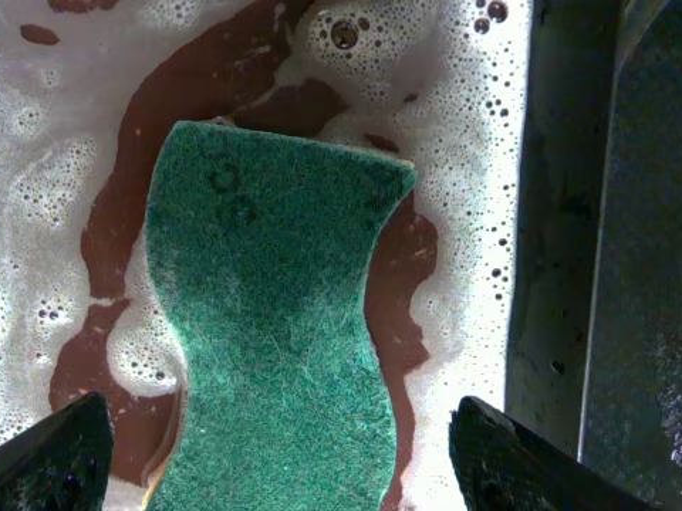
Compute the x-y correction (end-effector frame, no approach) needed to point the gripper at the sponge at (279, 312). Report lengths in cm.
Answer:
left: 0.0 centimeters; up: 0.5 centimeters
What is the projected distance from the fingertips to the sponge at (279, 312) along the approach direction? Report lengths in cm.
Answer:
roughly 3.3 centimeters
